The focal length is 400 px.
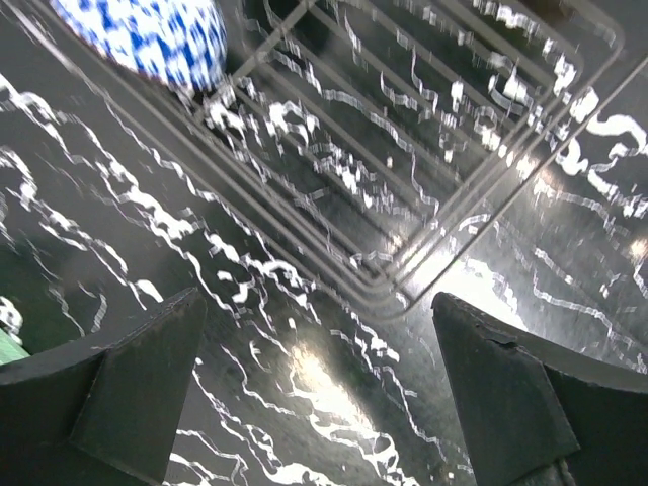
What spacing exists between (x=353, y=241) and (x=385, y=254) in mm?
28

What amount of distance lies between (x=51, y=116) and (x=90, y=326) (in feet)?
0.612

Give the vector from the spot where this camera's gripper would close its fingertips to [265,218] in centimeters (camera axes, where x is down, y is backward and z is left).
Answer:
(-4.3, -18.1, 4.8)

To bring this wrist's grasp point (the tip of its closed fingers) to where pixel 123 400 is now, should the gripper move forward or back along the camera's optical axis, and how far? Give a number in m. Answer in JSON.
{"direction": "back", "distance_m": 0.062}

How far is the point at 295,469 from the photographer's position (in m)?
0.318

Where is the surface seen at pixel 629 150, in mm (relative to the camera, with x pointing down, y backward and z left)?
(-79, -321, -250)

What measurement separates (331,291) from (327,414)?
10.0 cm

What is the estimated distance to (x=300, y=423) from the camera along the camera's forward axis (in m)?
0.320

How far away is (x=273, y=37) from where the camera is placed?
0.338m

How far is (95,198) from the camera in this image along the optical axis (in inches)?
13.27

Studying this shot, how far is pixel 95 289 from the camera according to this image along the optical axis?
333 mm

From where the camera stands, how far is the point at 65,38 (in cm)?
34.6

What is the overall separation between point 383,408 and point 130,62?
307 millimetres

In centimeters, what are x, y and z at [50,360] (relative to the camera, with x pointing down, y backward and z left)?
(2.2, -7.7, 5.4)

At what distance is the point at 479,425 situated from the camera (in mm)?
107

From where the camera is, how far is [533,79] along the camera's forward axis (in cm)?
32.7

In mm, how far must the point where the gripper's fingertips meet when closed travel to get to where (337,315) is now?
179

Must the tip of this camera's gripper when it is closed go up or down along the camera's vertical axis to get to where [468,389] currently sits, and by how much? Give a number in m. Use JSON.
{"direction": "down", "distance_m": 0.023}

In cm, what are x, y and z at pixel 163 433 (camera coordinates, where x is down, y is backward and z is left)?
(5.3, -11.0, 4.6)

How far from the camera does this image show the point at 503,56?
1.078ft

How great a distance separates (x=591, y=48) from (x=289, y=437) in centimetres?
40.9

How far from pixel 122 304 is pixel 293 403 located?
0.545 feet
